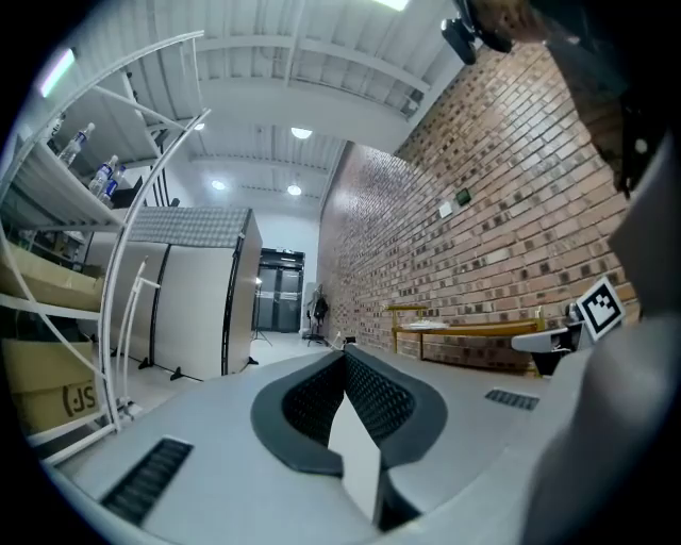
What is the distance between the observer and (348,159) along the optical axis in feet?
11.49

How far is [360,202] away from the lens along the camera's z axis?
98.63 inches

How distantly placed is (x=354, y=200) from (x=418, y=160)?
1644 mm

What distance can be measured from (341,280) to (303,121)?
253.5 centimetres

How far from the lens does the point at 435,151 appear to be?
100.6 centimetres

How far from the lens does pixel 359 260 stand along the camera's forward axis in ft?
7.67

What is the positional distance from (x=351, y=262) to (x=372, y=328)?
120.0 cm

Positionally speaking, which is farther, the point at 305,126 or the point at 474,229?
the point at 305,126

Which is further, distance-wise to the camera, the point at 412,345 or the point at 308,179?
the point at 308,179

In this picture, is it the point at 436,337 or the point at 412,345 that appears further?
the point at 412,345

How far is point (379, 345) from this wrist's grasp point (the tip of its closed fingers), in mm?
1677

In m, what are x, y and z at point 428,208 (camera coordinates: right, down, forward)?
(0.667, -0.471, 1.111)

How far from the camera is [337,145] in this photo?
14.305 ft

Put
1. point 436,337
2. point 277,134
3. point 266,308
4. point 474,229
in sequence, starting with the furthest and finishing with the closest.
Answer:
point 266,308 > point 277,134 > point 436,337 > point 474,229

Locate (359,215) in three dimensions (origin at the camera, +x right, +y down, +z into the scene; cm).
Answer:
(27.8, -86.1, 249.9)

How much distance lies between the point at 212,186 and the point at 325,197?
4.86 meters

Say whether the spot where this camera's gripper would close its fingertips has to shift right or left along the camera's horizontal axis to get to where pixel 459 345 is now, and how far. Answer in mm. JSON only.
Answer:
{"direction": "right", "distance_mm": 672}

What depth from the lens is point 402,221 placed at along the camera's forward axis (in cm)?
142.0

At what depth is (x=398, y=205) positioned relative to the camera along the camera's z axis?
150.3 centimetres

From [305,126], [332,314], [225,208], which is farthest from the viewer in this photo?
[332,314]

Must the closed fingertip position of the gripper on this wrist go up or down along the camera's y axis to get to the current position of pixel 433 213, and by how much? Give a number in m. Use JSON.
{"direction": "up", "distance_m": 0.465}

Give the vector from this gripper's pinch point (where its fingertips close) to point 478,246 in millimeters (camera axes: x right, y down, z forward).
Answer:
(744, -178, 616)

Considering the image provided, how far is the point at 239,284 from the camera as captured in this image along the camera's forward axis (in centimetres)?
146.6

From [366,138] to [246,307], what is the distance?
237.0cm

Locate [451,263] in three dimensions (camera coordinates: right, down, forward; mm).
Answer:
(688, -35, 893)

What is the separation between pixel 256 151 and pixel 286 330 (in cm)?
636.4

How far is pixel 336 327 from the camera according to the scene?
9.854 ft
